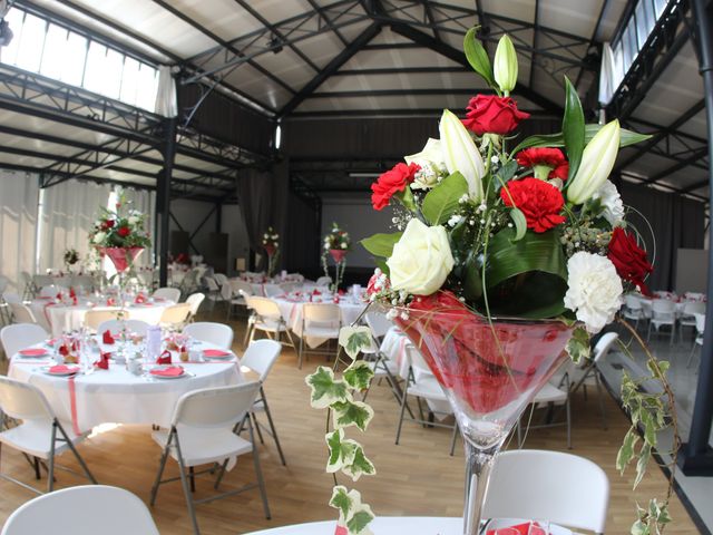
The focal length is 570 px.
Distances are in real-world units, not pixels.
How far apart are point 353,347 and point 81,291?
8123 mm

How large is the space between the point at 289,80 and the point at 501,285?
12492 mm

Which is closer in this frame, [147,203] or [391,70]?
[391,70]

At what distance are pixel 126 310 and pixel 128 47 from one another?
5.02 metres

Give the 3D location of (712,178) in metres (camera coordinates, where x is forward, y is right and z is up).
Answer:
(3.75, 2.35, 0.59)

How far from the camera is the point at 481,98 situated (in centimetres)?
90

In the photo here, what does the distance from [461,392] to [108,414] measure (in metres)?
2.89

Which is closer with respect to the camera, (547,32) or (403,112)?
(547,32)

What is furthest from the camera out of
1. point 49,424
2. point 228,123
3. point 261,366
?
point 228,123

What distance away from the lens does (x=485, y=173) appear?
90 cm

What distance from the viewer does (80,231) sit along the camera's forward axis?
13.3m

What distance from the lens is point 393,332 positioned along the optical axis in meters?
5.46

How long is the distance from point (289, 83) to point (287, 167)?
85.8 inches

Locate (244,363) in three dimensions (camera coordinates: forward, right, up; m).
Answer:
(4.07, -0.80, -0.69)

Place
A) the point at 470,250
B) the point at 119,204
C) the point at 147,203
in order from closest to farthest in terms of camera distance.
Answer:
the point at 470,250, the point at 119,204, the point at 147,203

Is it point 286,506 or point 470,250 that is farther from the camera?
point 286,506

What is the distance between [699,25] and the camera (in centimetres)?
370

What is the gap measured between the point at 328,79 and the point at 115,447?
1021 cm

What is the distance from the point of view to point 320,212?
1841cm

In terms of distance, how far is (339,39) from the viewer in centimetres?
1116

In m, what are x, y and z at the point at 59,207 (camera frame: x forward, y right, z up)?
(12.79, -6.70, 1.35)

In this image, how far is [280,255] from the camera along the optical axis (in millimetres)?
14016

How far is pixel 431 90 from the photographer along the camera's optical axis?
1246cm
